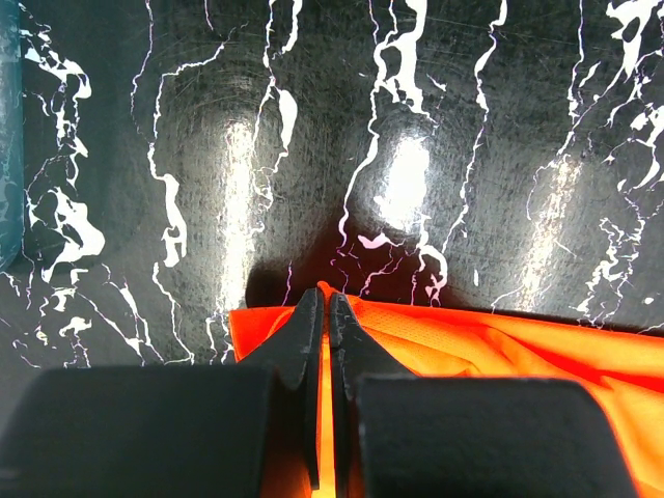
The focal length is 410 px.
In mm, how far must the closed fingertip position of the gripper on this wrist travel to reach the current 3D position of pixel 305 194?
79

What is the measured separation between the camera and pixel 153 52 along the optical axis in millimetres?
184

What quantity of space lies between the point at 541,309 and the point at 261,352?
0.197 meters

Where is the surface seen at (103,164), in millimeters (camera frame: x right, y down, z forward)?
(-117, -45, 204)

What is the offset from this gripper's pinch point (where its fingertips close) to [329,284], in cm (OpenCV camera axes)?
(0.0, -0.1, 8.0)

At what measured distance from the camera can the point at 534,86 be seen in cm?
18.7

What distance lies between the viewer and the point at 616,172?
7.95 inches

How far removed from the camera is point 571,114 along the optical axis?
0.192 meters

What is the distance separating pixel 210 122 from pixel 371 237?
0.100 meters

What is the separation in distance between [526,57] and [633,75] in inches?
2.00

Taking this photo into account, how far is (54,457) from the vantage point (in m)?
0.030

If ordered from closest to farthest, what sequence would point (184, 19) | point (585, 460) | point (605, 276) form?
point (585, 460) < point (184, 19) < point (605, 276)

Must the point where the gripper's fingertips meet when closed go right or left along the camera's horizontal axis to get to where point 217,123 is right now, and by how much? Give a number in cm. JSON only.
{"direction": "left", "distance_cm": 5.5}

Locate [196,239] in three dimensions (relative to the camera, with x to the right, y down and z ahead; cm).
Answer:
(-7.4, -0.7, 22.0)

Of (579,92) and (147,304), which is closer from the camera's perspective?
(579,92)

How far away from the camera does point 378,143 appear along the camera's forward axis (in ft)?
0.652

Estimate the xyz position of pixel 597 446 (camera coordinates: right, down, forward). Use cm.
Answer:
(2.0, 1.5, 3.1)

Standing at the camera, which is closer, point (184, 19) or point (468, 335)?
point (184, 19)

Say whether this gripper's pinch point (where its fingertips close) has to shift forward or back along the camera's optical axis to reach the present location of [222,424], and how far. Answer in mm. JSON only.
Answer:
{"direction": "back", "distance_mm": 105}

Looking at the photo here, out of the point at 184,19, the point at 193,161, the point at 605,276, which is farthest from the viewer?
the point at 605,276

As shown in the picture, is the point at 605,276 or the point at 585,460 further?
the point at 605,276

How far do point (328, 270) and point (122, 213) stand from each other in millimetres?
114

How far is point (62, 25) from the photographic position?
180mm

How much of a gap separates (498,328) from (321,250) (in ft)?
0.365

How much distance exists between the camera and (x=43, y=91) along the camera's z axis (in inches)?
7.53

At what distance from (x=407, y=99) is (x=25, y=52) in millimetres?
178

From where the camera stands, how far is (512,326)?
0.757 ft
